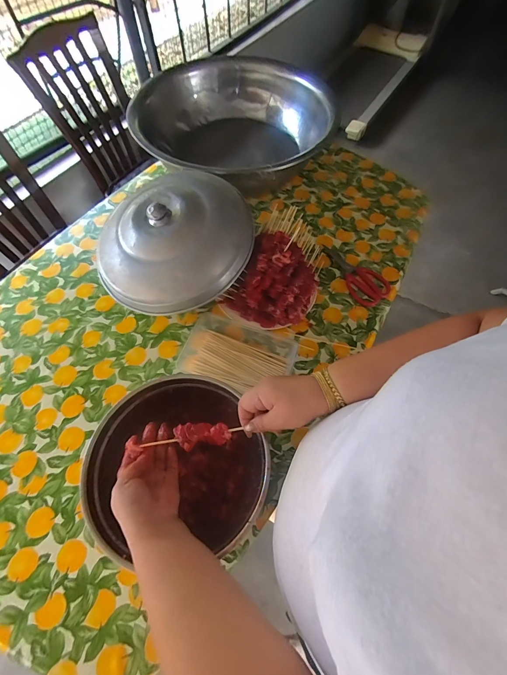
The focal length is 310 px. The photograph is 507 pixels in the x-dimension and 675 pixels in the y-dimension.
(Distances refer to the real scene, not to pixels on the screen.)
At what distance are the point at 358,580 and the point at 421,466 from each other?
0.250 ft

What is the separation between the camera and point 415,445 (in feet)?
0.678

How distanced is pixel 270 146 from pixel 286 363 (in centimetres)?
87.0

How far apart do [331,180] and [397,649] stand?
1.112 meters

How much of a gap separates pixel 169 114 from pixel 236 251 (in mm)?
663

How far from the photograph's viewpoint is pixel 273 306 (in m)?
0.697

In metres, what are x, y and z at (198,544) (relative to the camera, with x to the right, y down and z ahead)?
(-0.065, 0.244, 0.364)

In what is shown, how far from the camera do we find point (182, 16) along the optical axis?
67.88 inches

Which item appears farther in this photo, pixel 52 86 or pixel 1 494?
pixel 52 86

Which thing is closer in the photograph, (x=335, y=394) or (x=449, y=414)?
(x=449, y=414)

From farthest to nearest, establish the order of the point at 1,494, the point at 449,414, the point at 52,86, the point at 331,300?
the point at 52,86 → the point at 331,300 → the point at 1,494 → the point at 449,414

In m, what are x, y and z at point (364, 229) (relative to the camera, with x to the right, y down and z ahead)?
(0.325, -0.317, 0.903)

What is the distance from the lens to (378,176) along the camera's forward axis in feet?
3.387

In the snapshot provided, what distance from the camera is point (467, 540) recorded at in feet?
0.509

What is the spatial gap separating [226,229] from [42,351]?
1.659ft

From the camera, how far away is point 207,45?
1.893 meters

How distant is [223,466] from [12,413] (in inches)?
18.02

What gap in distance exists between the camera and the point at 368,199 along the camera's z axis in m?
0.974

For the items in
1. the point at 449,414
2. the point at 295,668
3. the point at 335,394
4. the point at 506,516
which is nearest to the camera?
the point at 506,516

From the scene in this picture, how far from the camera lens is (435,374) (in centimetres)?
22.8

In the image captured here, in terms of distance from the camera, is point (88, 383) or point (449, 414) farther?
point (88, 383)

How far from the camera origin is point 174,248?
2.031 feet

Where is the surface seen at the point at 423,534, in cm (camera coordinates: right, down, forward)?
(9.3, 10.8, 17.0)
